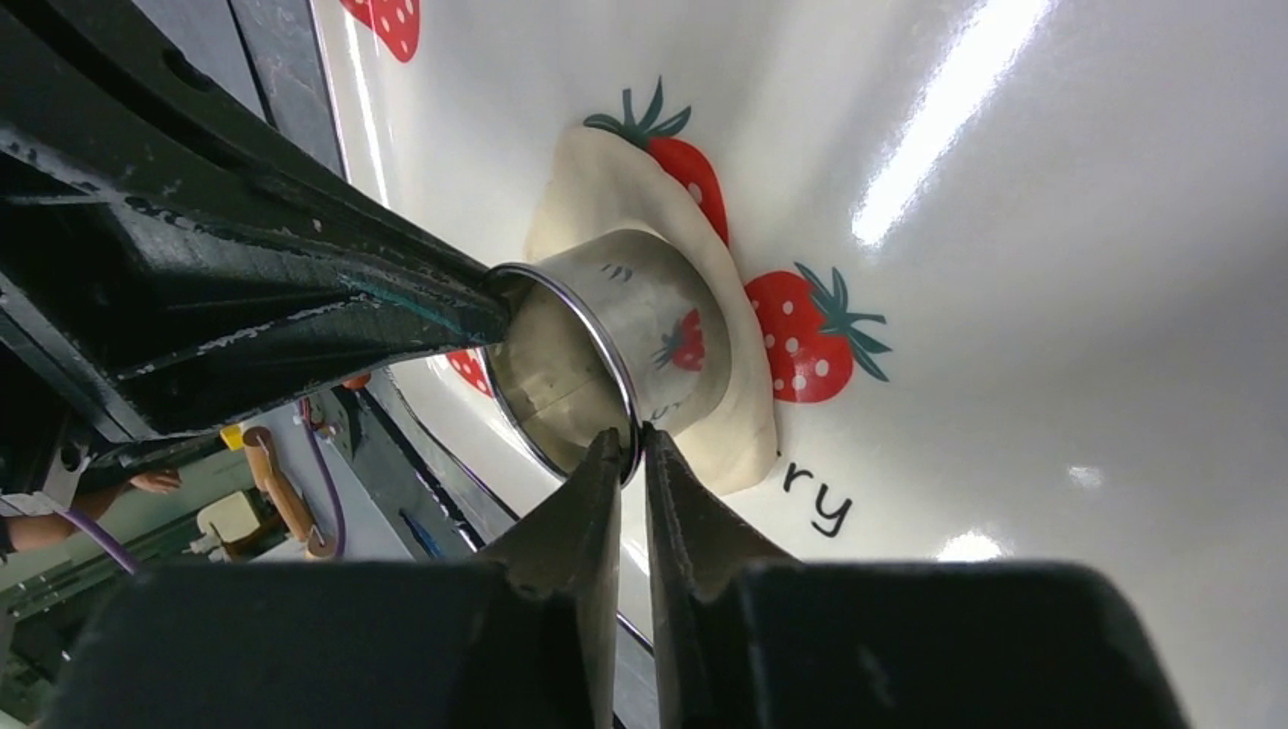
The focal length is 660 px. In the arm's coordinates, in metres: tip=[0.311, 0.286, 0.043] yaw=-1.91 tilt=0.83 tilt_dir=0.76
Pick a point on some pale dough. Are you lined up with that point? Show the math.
Pale dough: pixel (609, 190)
Going straight down, the gripper lands at: (695, 404)
Offset right in the picture ≈ -0.040 m
Offset up in the picture ≈ 0.043 m
Picture right, in the arm's axes = (cos(yaw), sin(yaw)) = (cos(-1.91), sin(-1.91)) = (-0.333, -0.943)
Picture up, in the arm's axes = (-sin(yaw), cos(yaw)) = (0.943, -0.333)
Move = offset right × picture right + offset up × picture up = -0.040 × (-0.333, -0.943) + 0.043 × (0.943, -0.333) = (0.054, 0.023) m
Goal = tip + move = (0.311, 0.286) + (0.054, 0.023) = (0.365, 0.309) m
Distance to move = √(0.054² + 0.023²) = 0.059 m
Lined up (within 0.02 m)? 0.059 ≥ 0.02, so no
